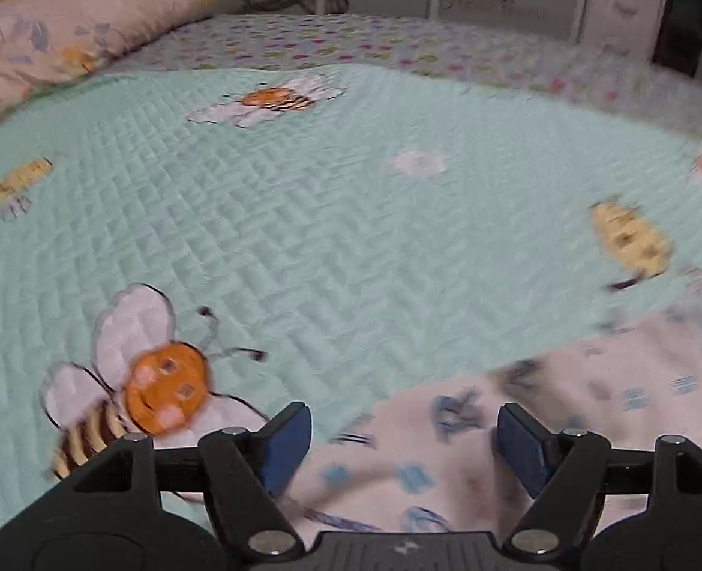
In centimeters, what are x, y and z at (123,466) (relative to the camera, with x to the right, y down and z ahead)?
(-5.0, 3.8, 8.2)

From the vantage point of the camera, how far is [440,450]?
0.168 m

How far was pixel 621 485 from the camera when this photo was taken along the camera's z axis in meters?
0.074

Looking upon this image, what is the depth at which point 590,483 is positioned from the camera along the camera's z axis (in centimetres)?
7.0

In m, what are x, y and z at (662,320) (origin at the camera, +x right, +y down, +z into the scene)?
(0.182, 0.019, 0.217)

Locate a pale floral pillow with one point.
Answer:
(58, 27)

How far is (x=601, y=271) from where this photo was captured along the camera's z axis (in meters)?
0.264

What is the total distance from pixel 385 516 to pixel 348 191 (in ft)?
0.781

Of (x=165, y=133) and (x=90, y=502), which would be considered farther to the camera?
(x=165, y=133)

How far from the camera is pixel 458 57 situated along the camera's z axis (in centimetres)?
75.5

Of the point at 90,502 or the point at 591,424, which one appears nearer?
the point at 90,502

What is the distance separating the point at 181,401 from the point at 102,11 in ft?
3.372

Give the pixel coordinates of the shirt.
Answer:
(610, 430)

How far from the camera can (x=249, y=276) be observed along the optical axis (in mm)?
255

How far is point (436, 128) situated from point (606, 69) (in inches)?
30.52

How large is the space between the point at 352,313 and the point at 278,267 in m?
0.058

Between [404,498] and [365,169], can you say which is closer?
[404,498]

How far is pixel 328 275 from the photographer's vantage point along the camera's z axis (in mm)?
257

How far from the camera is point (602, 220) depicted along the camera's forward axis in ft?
1.036
